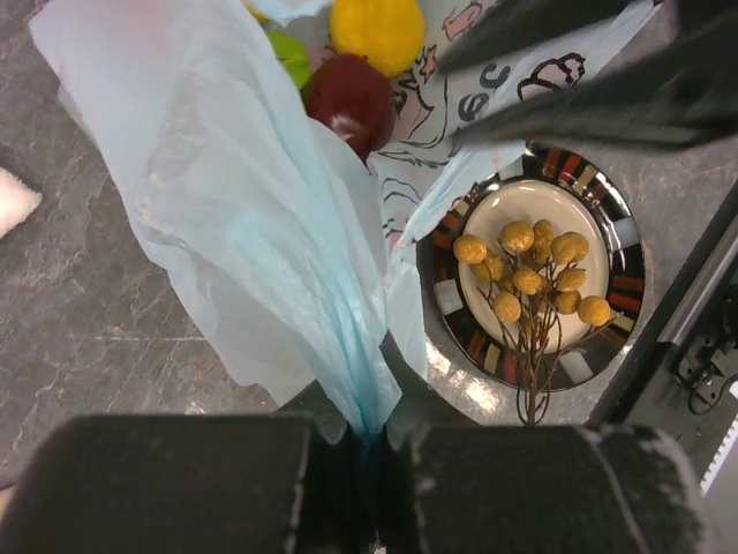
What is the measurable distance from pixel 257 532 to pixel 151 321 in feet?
1.128

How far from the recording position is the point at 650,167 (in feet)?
1.561

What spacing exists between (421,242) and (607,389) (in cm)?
24.5

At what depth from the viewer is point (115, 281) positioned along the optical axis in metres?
0.329

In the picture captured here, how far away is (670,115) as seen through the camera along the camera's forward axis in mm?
113

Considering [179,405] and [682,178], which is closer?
[179,405]

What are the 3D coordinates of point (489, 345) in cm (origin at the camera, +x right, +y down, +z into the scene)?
(9.7, 5.7, 38.7)

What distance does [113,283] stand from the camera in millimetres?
329

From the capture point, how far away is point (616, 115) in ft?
0.387

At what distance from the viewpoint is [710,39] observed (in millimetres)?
99

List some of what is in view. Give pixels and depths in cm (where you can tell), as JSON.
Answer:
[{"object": "bag", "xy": [288, 254]}, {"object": "dark-red fruit", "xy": [348, 98], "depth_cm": 31.9}, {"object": "yellow lemon", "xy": [377, 29], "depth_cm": 34.0}]

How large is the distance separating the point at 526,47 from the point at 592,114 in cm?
4.5

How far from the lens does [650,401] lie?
1.490 feet

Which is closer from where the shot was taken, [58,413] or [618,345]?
[58,413]

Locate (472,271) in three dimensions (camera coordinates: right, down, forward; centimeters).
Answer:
(8.3, -0.6, 39.0)

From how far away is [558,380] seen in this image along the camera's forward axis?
1.304 feet

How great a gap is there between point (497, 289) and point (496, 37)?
27.2cm

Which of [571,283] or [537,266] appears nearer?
[571,283]
